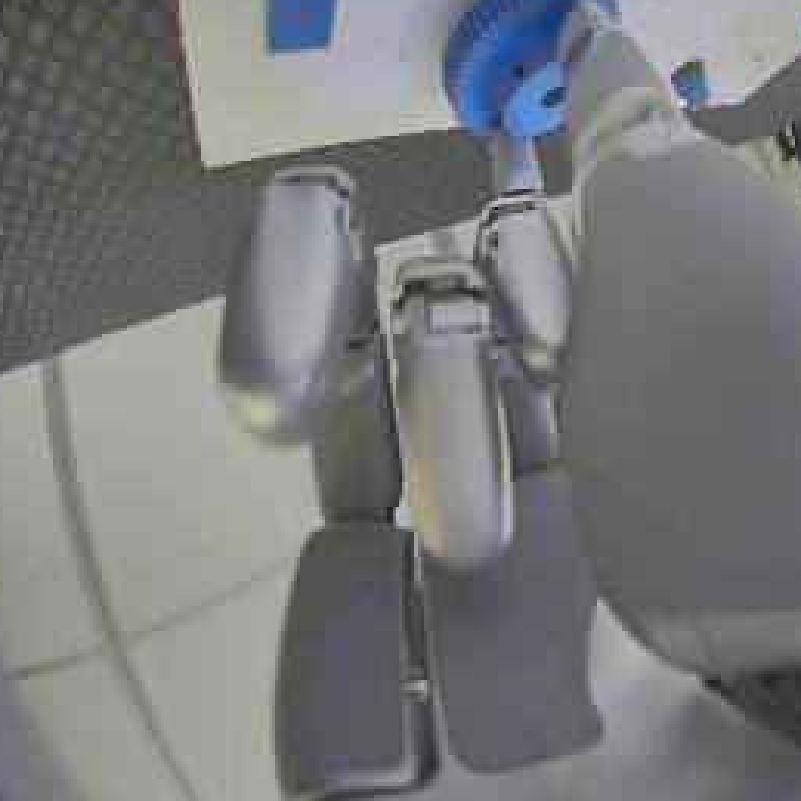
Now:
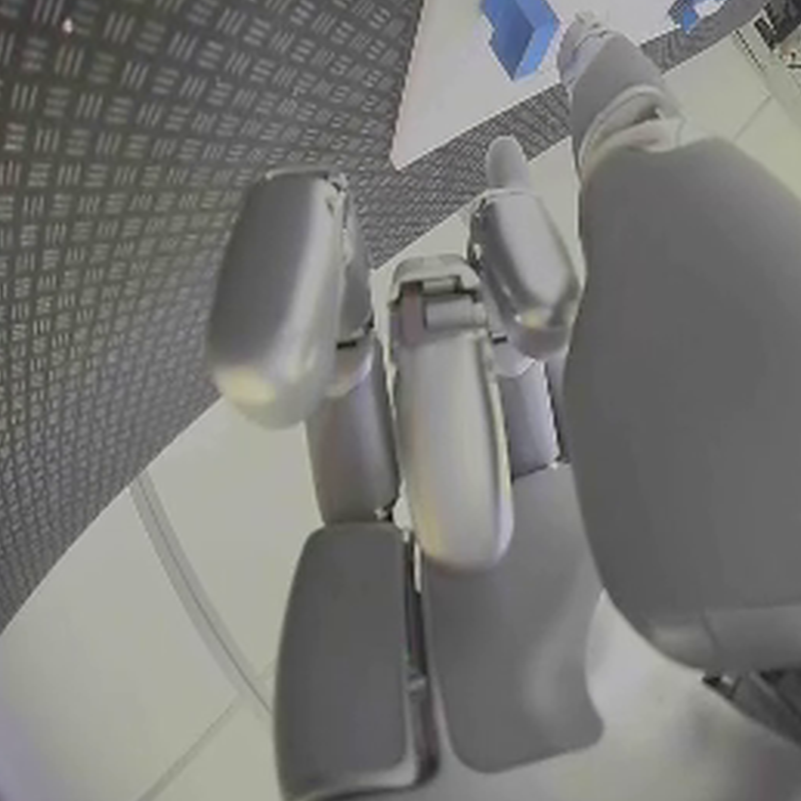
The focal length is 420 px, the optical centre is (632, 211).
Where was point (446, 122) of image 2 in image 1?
[290, 123]
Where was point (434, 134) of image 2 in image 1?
[272, 135]
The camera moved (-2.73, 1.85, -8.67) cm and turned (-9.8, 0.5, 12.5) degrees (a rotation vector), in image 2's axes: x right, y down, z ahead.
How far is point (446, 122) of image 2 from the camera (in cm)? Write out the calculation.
Same point in image 1: (290, 123)
Lens distortion: too large to triangulate
Depth ≈ 19.2 cm
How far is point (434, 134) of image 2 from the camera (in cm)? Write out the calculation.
Same point in image 1: (272, 135)
Lens distortion: too large to triangulate
Depth ≈ 19.1 cm
